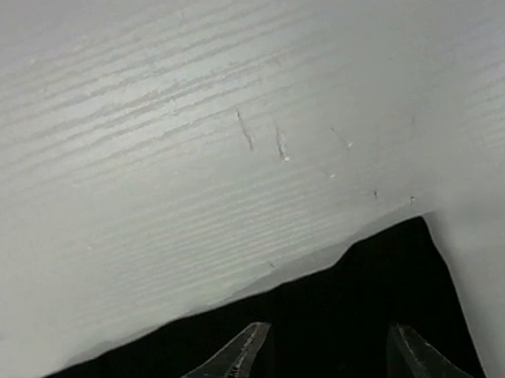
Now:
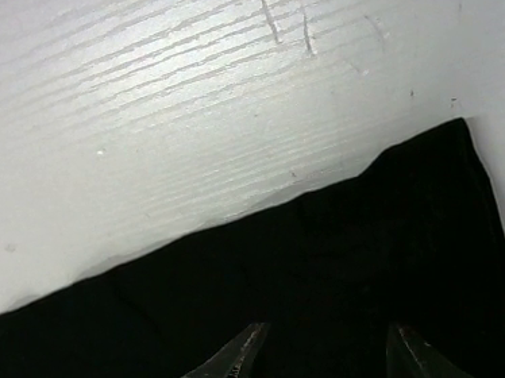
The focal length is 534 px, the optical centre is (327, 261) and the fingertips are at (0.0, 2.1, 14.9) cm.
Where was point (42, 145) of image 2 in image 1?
[32, 241]
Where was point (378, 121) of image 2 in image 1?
[346, 218]
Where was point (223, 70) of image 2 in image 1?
[203, 174]
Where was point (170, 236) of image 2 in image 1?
[157, 323]
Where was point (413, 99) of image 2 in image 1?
[377, 198]
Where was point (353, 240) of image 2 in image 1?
[329, 323]
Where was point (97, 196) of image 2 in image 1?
[86, 287]
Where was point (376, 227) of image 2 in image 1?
[350, 311]
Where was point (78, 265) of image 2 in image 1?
[68, 352]
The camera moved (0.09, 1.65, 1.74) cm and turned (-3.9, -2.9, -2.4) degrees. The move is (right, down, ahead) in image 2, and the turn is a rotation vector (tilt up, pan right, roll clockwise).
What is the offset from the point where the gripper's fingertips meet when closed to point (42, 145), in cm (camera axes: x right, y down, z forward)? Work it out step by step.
Match in image 1: (32, 241)
Lens distortion: small
Corrected for the turn = (32, 241) rotated by (3.9, 2.9, 2.4) degrees = (67, 194)
Shift in y = 194 − 145 = 49 px
Pixels from centre = 194 − 261 = -67 px
Depth = (focal length × move down − pixels from centre × move ahead) ÷ shift = (534 × 1.65 − (-67) × 1.74) ÷ 49 = (881.1 − (-116.58)) ÷ 49 = 997.68 ÷ 49 = 20.4 cm
Right of the camera = (x − centre x) × depth ÷ focal length = (42 − 327) × 20.4 ÷ 534 = -10.9 cm
Down from the camera = (y − centre y) × depth ÷ focal length = (145 − 261) × 20.4 ÷ 534 = -4.4 cm
Offset = (right, down, depth) − fingertips = (-10.9, -4.4, 20.4) − (0.0, 2.1, 14.9) = (-10.9, -6.5, 5.5) cm
Is that point where the fingertips would close? no
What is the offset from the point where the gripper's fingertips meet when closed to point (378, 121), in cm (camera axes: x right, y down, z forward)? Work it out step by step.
Match in image 1: (346, 218)
Lens distortion: small
Corrected for the turn = (346, 218) rotated by (3.9, 2.9, 2.4) degrees = (376, 182)
Shift in y = 182 − 121 = 61 px
Pixels from centre = 182 − 261 = -79 px
Depth = (focal length × move down − pixels from centre × move ahead) ÷ shift = (534 × 1.65 − (-79) × 1.74) ÷ 61 = (881.1 − (-137.46)) ÷ 61 = 1018.56 ÷ 61 = 16.7 cm
Right of the camera = (x − centre x) × depth ÷ focal length = (378 − 327) × 16.7 ÷ 534 = 1.6 cm
Down from the camera = (y − centre y) × depth ÷ focal length = (121 − 261) × 16.7 ÷ 534 = -4.4 cm
Offset = (right, down, depth) − fingertips = (1.6, -4.4, 16.7) − (0.0, 2.1, 14.9) = (1.6, -6.5, 1.8) cm
Is that point where the fingertips would close? no
